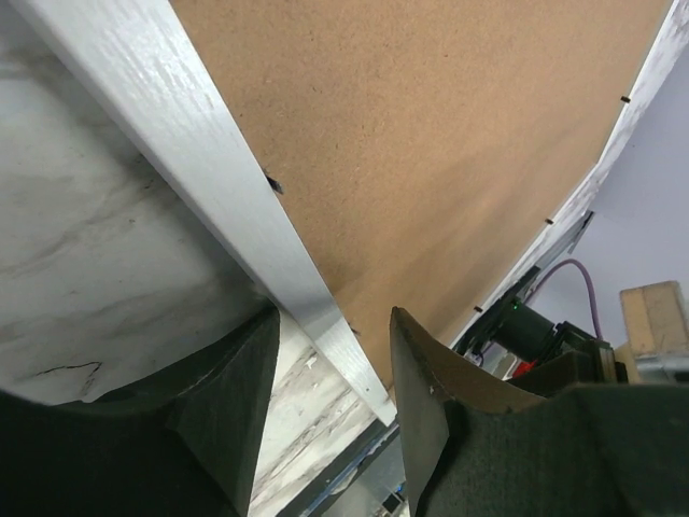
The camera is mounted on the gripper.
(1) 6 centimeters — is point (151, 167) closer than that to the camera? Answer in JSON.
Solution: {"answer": false}
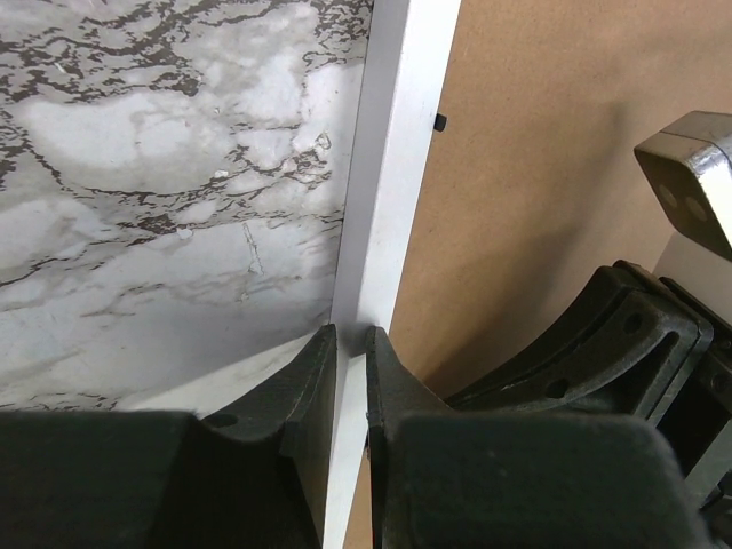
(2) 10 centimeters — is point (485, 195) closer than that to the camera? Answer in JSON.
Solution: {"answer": false}
